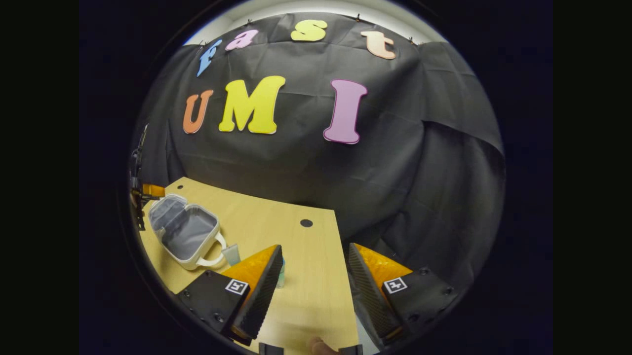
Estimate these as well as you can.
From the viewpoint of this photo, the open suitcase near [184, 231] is 40.7 cm away.
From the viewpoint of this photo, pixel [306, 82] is 55.2 cm away.
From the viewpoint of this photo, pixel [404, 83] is 54.5 cm away.
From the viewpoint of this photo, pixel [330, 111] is 60.7 cm away.
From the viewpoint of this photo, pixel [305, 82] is 55.2 cm away.
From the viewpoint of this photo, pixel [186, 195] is 64.3 cm away.
